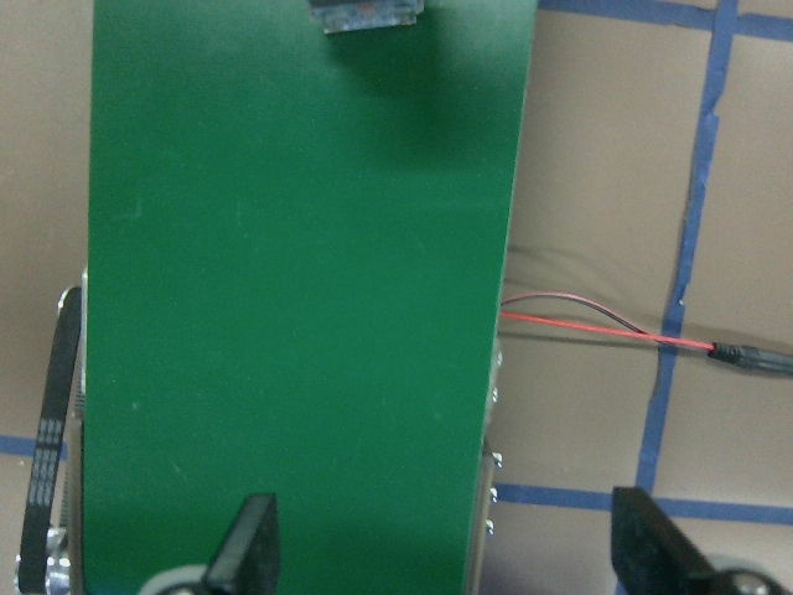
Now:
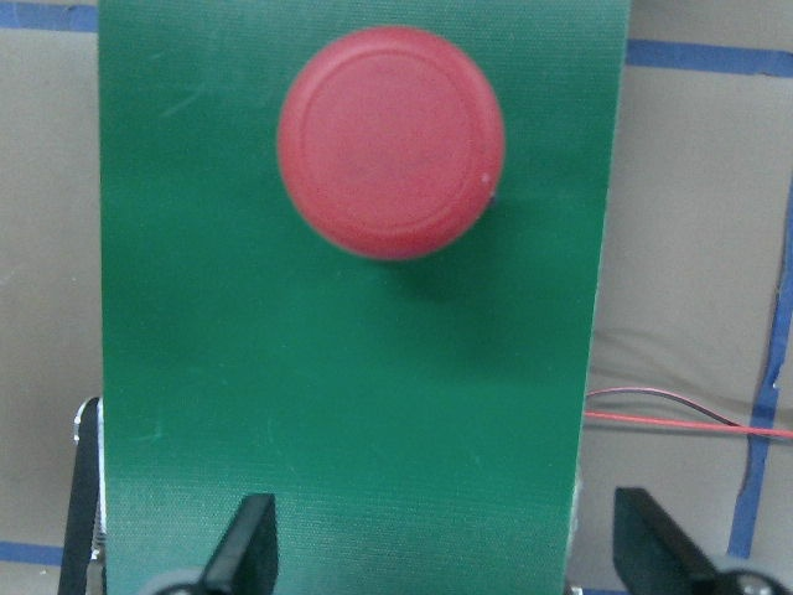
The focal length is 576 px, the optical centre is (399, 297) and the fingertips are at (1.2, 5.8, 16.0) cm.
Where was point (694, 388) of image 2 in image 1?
[611, 303]
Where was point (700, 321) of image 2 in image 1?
[617, 243]
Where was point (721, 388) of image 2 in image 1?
[635, 303]
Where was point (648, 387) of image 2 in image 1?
[569, 294]
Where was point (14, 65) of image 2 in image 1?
out of view
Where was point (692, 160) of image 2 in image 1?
[611, 96]
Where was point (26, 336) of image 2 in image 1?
[12, 236]
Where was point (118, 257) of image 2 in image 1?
[108, 140]
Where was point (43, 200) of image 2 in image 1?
[35, 112]
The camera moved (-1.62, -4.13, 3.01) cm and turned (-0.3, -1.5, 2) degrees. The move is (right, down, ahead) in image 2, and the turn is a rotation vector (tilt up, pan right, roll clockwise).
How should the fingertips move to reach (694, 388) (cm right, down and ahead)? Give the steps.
Match in image 1: (611, 303)
Lens distortion: small
Without the rotation = (611, 303) rotated by (0.3, 1.5, -2) degrees = (628, 292)
Shift in y = 292 - 388 = -96 px
Pixels from centre = 292 - 297 = -5 px
Depth = (focal length × move down - pixels from centre × move ahead) / shift = (576 × (-4.13) - (-5) × 3.01) / (-96) = (-2378.88 - (-15.05)) / (-96) = -2363.83 / (-96) = 24.6 cm
Right of the camera = (x - centre x) × depth / focal length = (694 - 399) × 24.6 / 576 = 12.6 cm
Down from the camera = (y - centre y) × depth / focal length = (388 - 297) × 24.6 / 576 = 3.9 cm
From the fingertips = (right, down, depth) - fingertips = (12.6, 3.9, 24.6) - (1.2, 5.8, 16.0) = (11.4, -1.9, 8.6) cm
Would the fingertips close on that exact spot? no
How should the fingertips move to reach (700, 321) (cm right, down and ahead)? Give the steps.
Match in image 1: (617, 243)
Lens distortion: small
Without the rotation = (617, 243) rotated by (0.3, 1.5, -2) degrees = (632, 231)
Shift in y = 231 - 321 = -90 px
Pixels from centre = 231 - 297 = -66 px
Depth = (focal length × move down - pixels from centre × move ahead) / shift = (576 × (-4.13) - (-66) × 3.01) / (-90) = (-2378.88 - (-198.66)) / (-90) = -2180.22 / (-90) = 24.2 cm
Right of the camera = (x - centre x) × depth / focal length = (700 - 399) × 24.2 / 576 = 12.6 cm
Down from the camera = (y - centre y) × depth / focal length = (321 - 297) × 24.2 / 576 = 1.0 cm
From the fingertips = (right, down, depth) - fingertips = (12.6, 1.0, 24.2) - (1.2, 5.8, 16.0) = (11.4, -4.8, 8.2) cm
Would the fingertips close on that exact spot? no
